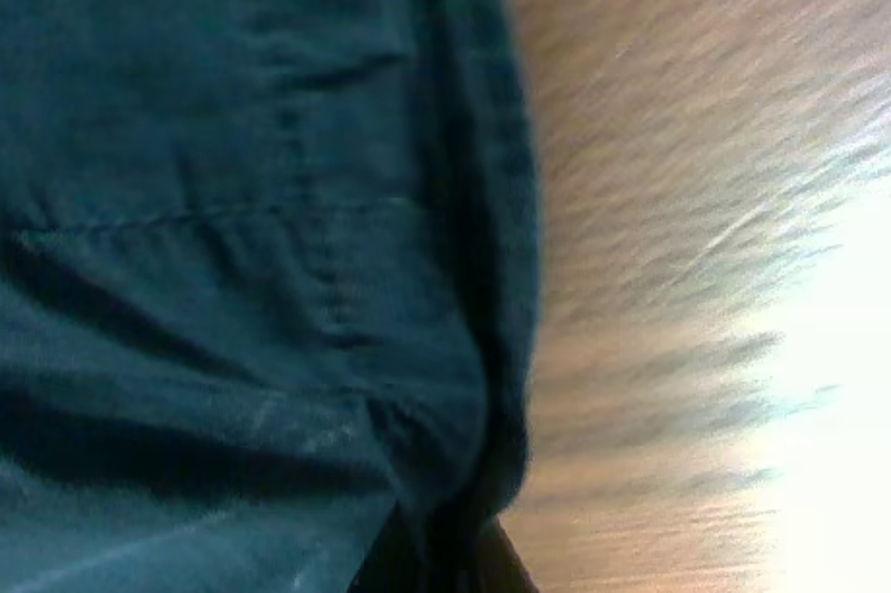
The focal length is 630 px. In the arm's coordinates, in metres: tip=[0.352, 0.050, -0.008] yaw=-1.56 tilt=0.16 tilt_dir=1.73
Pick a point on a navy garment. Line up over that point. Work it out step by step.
Navy garment: at (181, 175)
Going straight down, the gripper lands at: (440, 517)
Offset right in the image ≈ -0.034 m
Offset up in the image ≈ 0.051 m
Image right, in the arm's axes = (cos(yaw), sin(yaw)) = (cos(-1.56), sin(-1.56)) = (0.011, -1.000)
Image up, in the arm's axes = (-sin(yaw), cos(yaw)) = (1.000, 0.011)
Move = offset right × image right + offset up × image up = -0.034 × (0.011, -1.000) + 0.051 × (1.000, 0.011) = (0.051, 0.035) m
Goal = tip + move = (0.352, 0.050) + (0.051, 0.035) = (0.403, 0.085) m
Distance to move = √(0.051² + 0.035²) = 0.062 m
Lined up before moving (within 0.02 m)? 0.062 ≥ 0.02, so no
